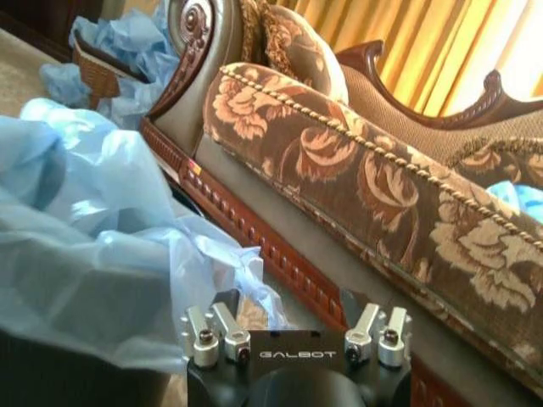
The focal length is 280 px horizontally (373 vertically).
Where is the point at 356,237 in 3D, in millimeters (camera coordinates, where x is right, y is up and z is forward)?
(185, -49, 610)

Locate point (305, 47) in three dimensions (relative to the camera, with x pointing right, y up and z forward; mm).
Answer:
(103, 394, 892)

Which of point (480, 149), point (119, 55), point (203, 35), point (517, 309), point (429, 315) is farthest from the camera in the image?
point (119, 55)

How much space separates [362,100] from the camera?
4.855 feet

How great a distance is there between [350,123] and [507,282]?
38.8 centimetres

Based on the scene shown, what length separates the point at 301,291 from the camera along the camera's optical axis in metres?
0.743

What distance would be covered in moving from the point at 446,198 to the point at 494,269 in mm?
126

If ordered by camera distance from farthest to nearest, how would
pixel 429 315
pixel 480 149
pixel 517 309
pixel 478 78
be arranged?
pixel 478 78, pixel 480 149, pixel 429 315, pixel 517 309

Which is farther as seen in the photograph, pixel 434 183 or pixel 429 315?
pixel 429 315

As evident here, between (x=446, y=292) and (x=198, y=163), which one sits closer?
(x=446, y=292)

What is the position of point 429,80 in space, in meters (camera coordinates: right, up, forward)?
(1.098, 0.676, 1.916)

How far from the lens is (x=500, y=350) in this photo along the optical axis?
0.498 meters

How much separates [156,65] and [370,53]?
1.160 meters

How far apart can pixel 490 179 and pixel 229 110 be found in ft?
3.172

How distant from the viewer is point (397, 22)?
80.03 inches

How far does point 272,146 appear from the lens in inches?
27.67

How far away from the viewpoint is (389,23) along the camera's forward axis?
6.763ft

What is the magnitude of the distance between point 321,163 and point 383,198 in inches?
5.91

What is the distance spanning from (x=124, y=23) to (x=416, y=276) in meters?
1.445

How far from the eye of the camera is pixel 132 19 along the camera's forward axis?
4.286 ft

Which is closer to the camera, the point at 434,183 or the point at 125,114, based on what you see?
the point at 434,183

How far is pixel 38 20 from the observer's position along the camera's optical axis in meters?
1.710

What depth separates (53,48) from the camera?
5.492 ft
